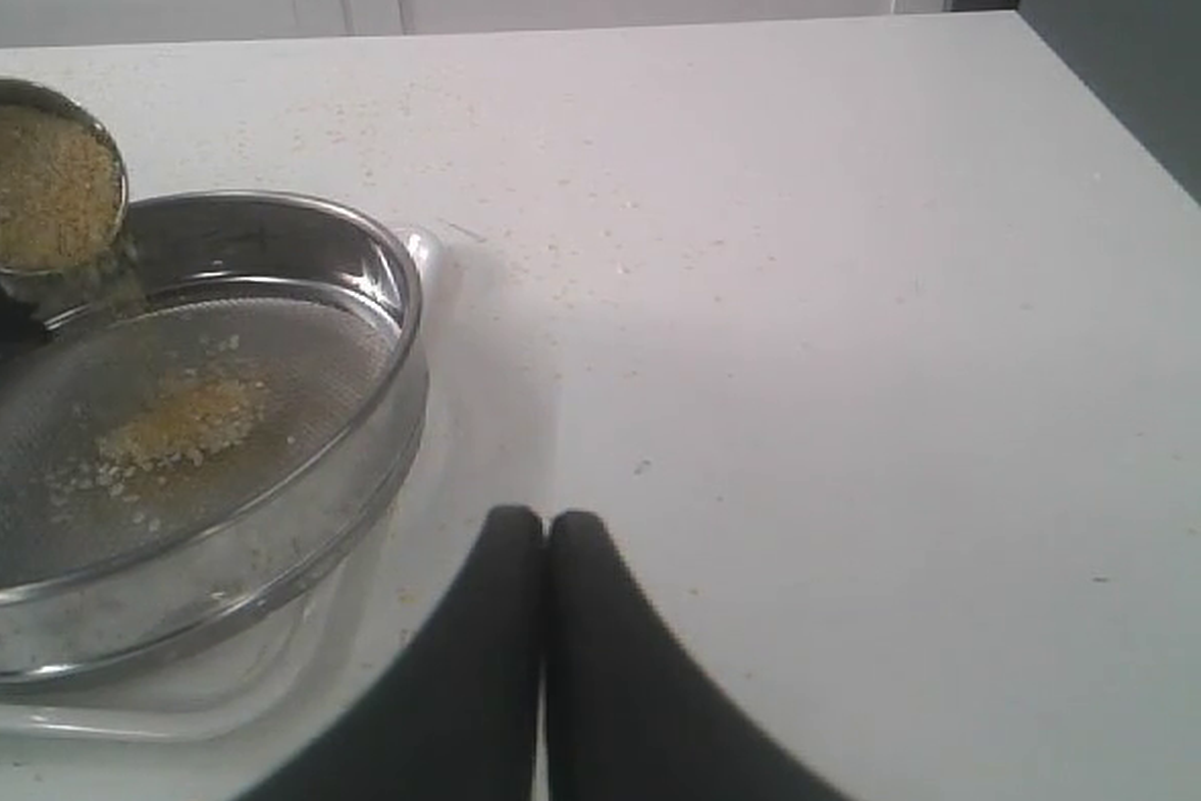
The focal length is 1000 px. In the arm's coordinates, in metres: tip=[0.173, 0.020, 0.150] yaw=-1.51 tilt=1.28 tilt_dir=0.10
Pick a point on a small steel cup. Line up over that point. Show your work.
Small steel cup: pixel (19, 180)
Where the gripper would land: below the image
Error right in the image ≈ -0.163 m
Error up in the image ≈ 0.195 m
Image right, in the arm's axes = (cos(yaw), sin(yaw)) = (cos(-1.51), sin(-1.51)) = (0.061, -0.998)
Image up, in the arm's axes = (-sin(yaw), cos(yaw)) = (0.998, 0.061)
Move = error right * image right + error up * image up = -0.163 * (0.061, -0.998) + 0.195 * (0.998, 0.061) = (0.185, 0.175) m
Target = tip + move = (0.173, 0.020) + (0.185, 0.175) = (0.358, 0.195) m
Distance to move = sqrt(0.185^2 + 0.175^2) = 0.255 m
Already lined up (within 0.02 m)? 0.255 >= 0.02, so no
